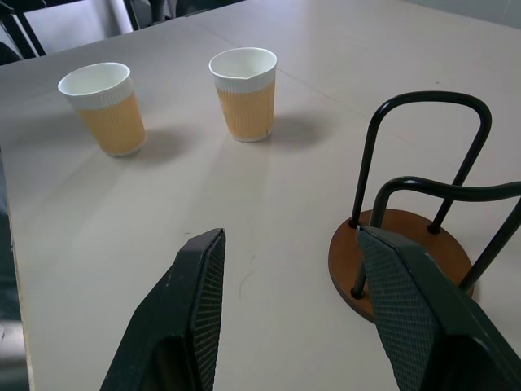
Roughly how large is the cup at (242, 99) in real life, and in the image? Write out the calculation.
Physical size ≈ 10.0 cm
Edges: (242, 48), (242, 141)
Apparent size = 141 - 48 = 93 px
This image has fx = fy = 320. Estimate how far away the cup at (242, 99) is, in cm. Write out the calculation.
Distance from the camera = focal length * physical size / apparent size = 320 * 10.0 / 93 = 34.4 cm
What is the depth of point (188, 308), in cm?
6.4
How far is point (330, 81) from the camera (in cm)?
44.8
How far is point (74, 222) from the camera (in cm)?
30.7
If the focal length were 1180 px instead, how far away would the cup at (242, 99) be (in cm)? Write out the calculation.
Distance from the camera = focal length * physical size / apparent size = 1180 * 10.0 / 93 = 126.9 cm
